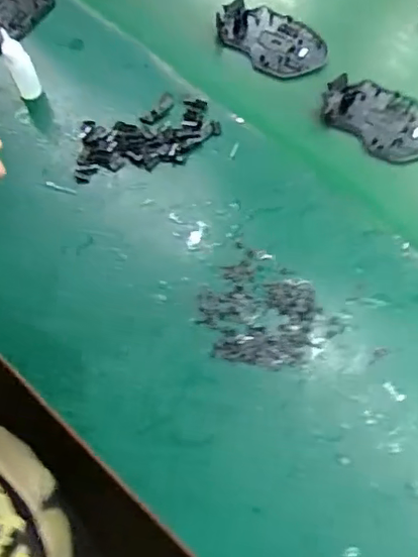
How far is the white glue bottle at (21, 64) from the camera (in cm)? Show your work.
Edge pixels: (2, 28), (35, 99)
Real size ~ 7.1 cm
Apparent size = sqrt((35 - 2)**2 + (99 - 28)**2) = 78 px
Focal length ~ 570 px
Depth = focal length * real size / apparent size = 570 * 7.1 / 78 = 51.9 cm
